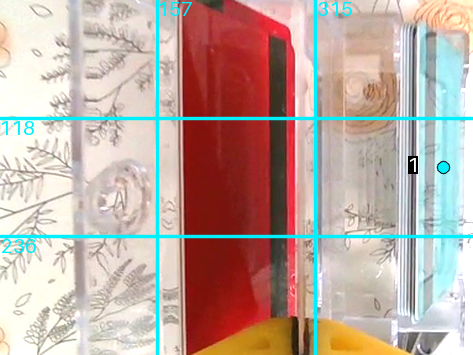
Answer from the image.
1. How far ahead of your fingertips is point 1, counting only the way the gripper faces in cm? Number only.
5.9
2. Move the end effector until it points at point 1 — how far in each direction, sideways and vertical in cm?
right by 4.3 and up by 1.0
